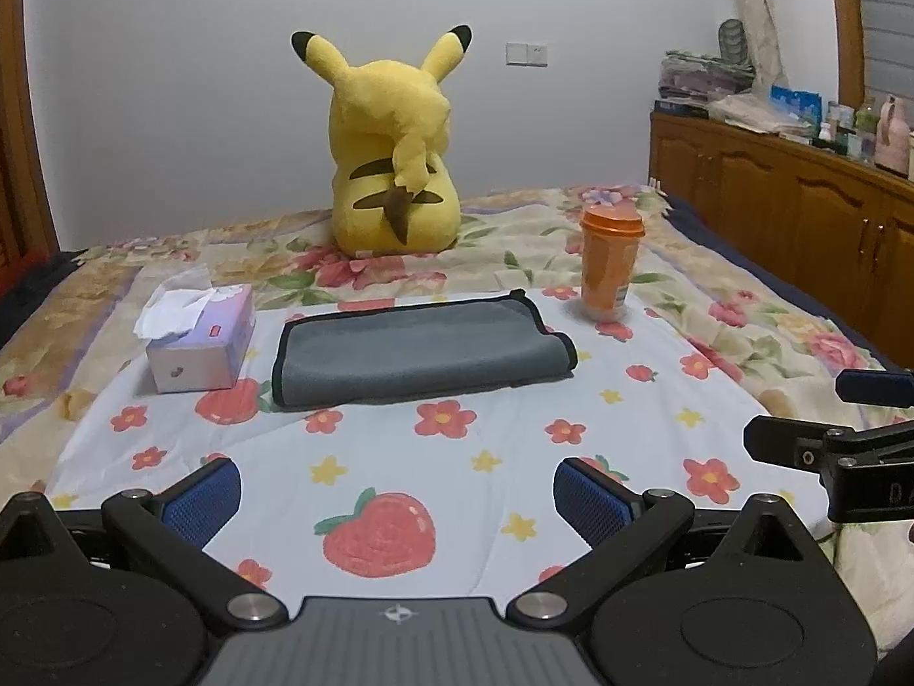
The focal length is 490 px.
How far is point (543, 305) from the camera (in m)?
0.62
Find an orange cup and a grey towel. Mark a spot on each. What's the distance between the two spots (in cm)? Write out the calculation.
Orange cup: pixel (610, 265), depth ≈ 54.2 cm
Grey towel: pixel (421, 350), depth ≈ 50.3 cm
Offset across the image ≈ 25.1 cm
Depth offset = 54.2 − 50.3 = 3.9 cm
Total distance = √(offset across the image² + depth offset²) = √(25.1² + 3.9²) = 25.4 cm
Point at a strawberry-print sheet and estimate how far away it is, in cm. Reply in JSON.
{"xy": [397, 460], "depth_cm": 38.4}
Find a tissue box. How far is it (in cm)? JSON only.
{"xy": [201, 337], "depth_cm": 46.2}
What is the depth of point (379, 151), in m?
0.79
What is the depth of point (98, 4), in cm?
121.9
